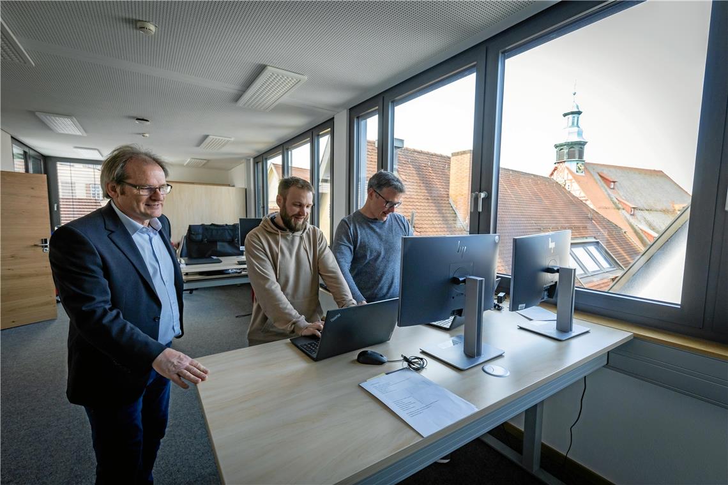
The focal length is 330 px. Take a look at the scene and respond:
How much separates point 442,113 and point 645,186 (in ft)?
5.19

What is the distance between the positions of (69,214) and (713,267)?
1044 cm

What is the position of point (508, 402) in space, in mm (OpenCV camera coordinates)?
(455, 506, 1041)

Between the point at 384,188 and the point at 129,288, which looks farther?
the point at 384,188

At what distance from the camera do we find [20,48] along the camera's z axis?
2.36m

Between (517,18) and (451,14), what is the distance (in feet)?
1.42

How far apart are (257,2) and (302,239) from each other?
4.68 feet

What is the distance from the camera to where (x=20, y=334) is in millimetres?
3602

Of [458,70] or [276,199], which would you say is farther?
[458,70]

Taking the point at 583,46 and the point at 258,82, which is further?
the point at 258,82

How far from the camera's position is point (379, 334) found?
54.4 inches

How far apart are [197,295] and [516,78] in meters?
5.46

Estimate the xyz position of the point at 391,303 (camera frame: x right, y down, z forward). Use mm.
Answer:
(108, 243, 1312)

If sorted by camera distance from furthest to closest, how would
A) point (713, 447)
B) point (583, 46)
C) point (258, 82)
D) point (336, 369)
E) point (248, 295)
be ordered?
1. point (248, 295)
2. point (258, 82)
3. point (583, 46)
4. point (713, 447)
5. point (336, 369)

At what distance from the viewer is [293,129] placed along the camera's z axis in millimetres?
4770

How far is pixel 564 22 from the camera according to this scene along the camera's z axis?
1.95 m

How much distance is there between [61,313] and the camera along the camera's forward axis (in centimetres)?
439

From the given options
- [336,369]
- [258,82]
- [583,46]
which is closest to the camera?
[336,369]

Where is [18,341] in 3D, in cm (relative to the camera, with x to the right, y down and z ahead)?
(-359, 103, 343)

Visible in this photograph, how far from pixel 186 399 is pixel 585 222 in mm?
3025

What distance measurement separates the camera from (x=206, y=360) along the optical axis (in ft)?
4.13

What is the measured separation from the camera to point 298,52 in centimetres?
248

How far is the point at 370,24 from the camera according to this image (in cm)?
213
